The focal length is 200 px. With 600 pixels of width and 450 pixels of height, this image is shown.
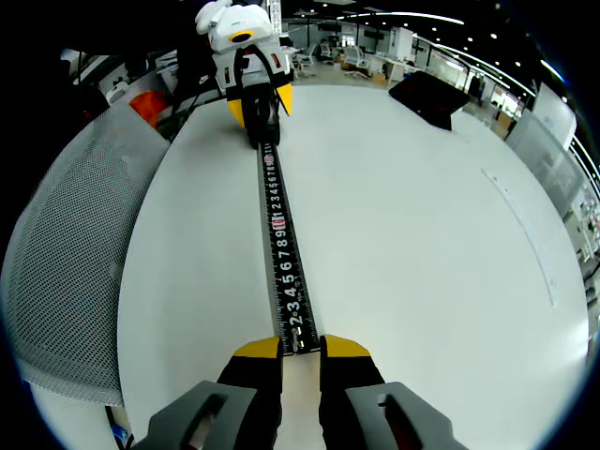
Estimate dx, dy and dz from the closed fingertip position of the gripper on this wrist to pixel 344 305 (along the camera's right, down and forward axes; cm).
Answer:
(2.7, -1.4, 1.1)

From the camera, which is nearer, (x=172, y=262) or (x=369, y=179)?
(x=172, y=262)

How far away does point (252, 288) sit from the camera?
14.4cm

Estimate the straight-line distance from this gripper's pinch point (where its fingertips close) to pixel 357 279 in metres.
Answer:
0.054

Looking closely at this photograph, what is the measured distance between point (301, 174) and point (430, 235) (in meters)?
0.152

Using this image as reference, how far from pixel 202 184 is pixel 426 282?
0.259 meters

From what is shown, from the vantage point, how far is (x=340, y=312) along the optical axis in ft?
0.439

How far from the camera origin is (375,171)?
0.215m

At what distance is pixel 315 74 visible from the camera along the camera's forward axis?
2.918 m

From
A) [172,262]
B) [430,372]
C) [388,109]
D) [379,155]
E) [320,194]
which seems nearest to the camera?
[430,372]

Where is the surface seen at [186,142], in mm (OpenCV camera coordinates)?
(-215, -180, 293)

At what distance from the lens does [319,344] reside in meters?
0.112

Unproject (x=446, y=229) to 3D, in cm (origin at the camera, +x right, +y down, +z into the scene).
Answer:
(15.1, -1.0, 16.8)

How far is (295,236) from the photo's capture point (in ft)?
0.551

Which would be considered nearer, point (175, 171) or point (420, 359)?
point (420, 359)

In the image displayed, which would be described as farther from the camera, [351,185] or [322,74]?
[322,74]

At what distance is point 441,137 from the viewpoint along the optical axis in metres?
0.286

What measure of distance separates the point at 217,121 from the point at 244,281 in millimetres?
358

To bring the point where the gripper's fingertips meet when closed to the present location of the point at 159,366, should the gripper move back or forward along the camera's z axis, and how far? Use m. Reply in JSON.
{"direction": "back", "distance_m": 0.020}

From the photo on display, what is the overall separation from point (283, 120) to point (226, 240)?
25.2cm

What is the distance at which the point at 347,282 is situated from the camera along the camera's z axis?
14.6 cm

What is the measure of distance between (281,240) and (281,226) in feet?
0.048

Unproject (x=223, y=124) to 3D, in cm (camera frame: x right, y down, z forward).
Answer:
(-15.2, -22.3, 31.9)

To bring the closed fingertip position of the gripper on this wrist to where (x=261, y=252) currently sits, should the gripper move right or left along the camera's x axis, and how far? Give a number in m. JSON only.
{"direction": "left", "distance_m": 0.038}

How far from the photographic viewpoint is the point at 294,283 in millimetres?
142

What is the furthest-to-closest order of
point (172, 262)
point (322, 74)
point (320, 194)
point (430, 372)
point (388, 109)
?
1. point (322, 74)
2. point (388, 109)
3. point (320, 194)
4. point (172, 262)
5. point (430, 372)

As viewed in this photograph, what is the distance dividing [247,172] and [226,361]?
197mm
